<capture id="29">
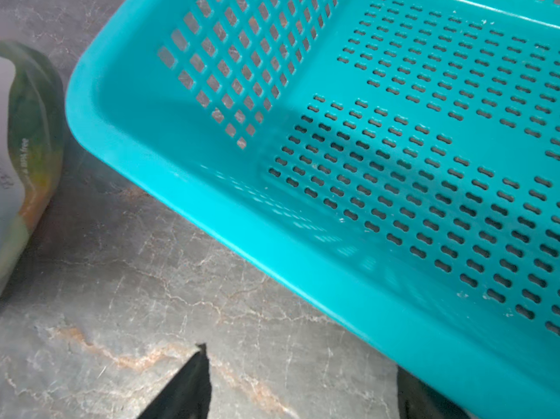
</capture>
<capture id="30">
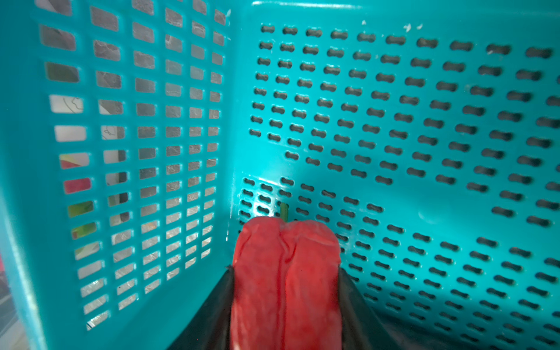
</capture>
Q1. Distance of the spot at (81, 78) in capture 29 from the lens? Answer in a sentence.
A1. The camera is 12cm from the spot at (81, 78) in capture 29.

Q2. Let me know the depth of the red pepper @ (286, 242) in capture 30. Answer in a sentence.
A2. It's about 9cm away.

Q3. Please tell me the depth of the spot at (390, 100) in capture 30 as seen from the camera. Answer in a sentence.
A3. It's about 11cm away.

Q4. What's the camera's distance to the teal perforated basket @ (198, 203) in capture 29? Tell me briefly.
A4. 9cm from the camera.

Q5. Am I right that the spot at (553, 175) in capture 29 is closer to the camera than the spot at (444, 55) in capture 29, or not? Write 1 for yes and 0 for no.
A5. 1

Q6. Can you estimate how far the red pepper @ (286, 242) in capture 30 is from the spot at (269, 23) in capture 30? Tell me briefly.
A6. Looks like 12cm.

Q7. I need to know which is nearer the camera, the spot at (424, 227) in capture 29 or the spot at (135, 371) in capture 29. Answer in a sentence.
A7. That's the spot at (424, 227) in capture 29.

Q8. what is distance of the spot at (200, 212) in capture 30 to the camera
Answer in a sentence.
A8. The spot at (200, 212) in capture 30 sits about 15cm away.

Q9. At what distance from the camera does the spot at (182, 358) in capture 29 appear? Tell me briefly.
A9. Roughly 19cm from the viewpoint.

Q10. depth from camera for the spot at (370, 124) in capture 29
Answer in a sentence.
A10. It's 19cm away.

